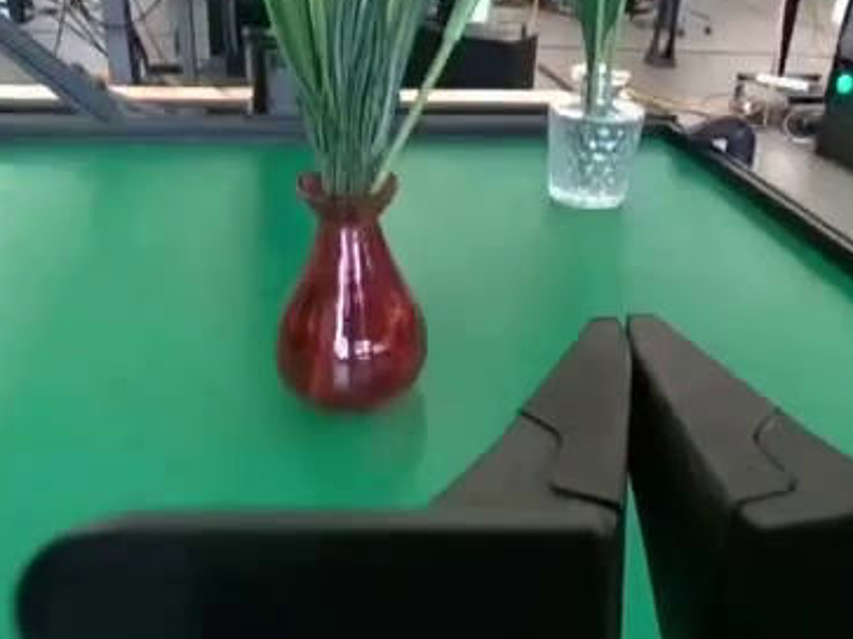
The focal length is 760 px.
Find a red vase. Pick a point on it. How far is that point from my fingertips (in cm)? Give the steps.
Where the fingertips would meet: pixel (608, 360), depth ~ 10.9 cm
Red vase: pixel (348, 313), depth ~ 33.8 cm
Ahead = object depth - fingertip depth = 33.8 - 10.9 = 22.9 cm
Right of the fingertips ~ -9.3 cm
Down from the fingertips ~ 1.8 cm
Distance = sqrt(ahead**2 + right**2 + down**2) = sqrt(22.9**2 + (-9.3)**2 + 1.8**2) = 24.8 cm
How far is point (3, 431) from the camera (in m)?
0.307
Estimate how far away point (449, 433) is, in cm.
33.2
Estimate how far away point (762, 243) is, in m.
0.559
